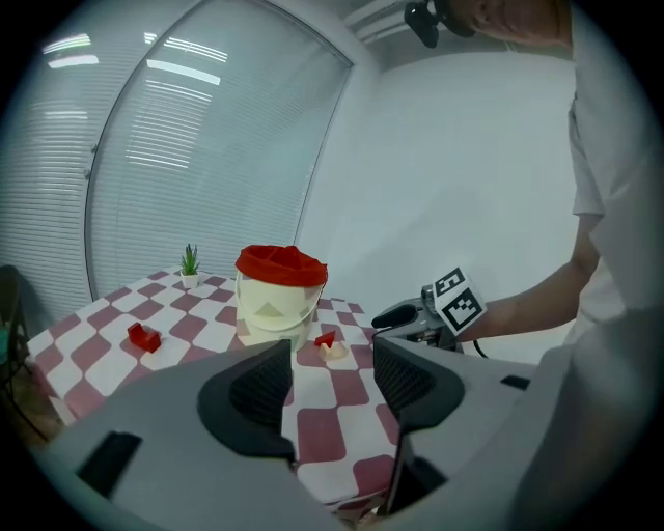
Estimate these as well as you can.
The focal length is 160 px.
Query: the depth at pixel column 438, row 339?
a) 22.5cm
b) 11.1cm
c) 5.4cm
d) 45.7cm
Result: a)
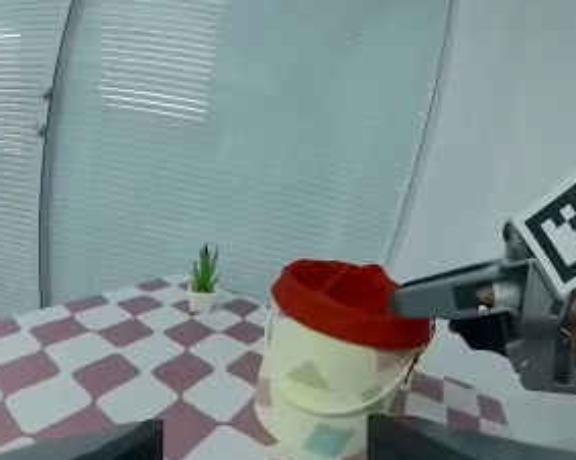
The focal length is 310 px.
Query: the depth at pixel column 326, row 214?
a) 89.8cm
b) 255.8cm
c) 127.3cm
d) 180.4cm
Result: a)
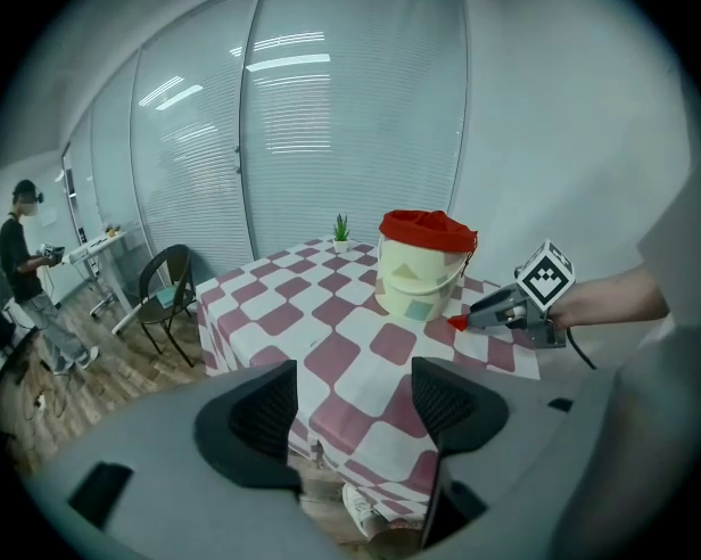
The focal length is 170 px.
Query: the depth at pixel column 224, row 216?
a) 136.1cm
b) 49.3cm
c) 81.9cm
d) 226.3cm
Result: c)
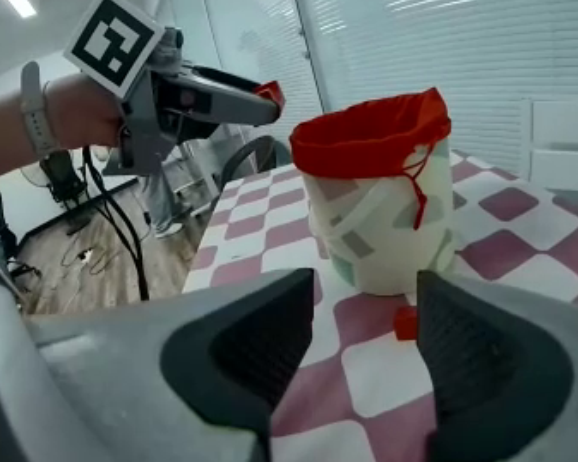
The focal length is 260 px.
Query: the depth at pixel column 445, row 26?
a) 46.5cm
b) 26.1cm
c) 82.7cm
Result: a)
